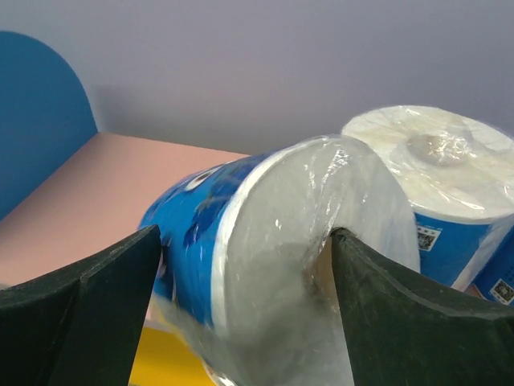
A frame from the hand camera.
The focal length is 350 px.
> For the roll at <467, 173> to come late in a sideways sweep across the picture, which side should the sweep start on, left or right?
Left
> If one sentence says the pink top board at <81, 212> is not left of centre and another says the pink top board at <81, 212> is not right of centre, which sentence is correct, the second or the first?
The second
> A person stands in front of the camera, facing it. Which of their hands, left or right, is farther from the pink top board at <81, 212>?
Left
